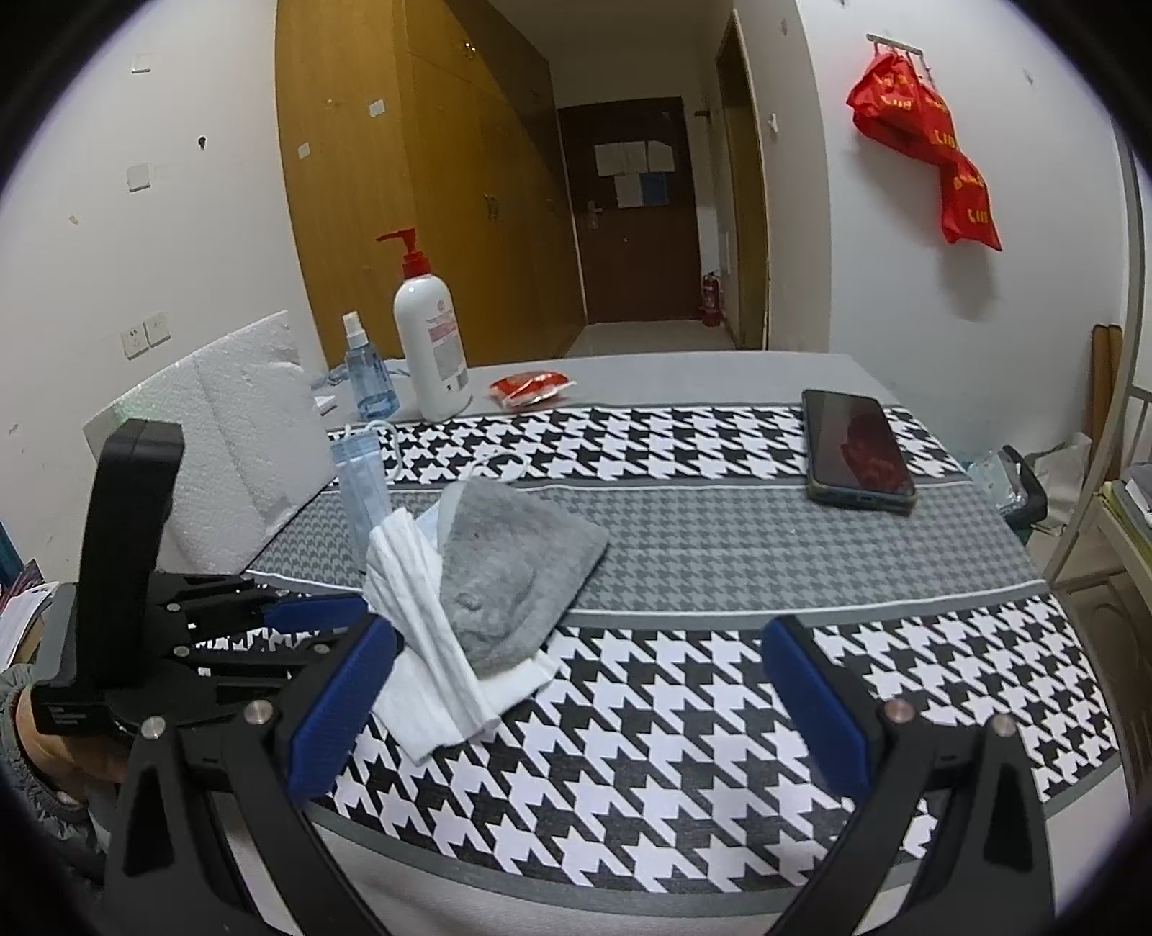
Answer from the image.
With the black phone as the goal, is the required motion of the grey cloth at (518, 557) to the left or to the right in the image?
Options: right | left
right
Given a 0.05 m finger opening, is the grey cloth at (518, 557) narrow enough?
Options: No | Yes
No
